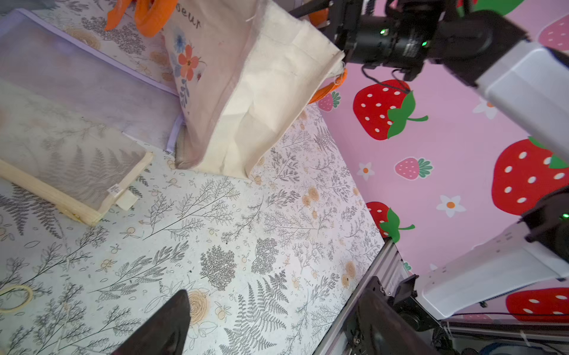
Estimate the distance from the fingertips to the canvas bag seen at [261, 92]. No need to be exact. Answer: 23 centimeters
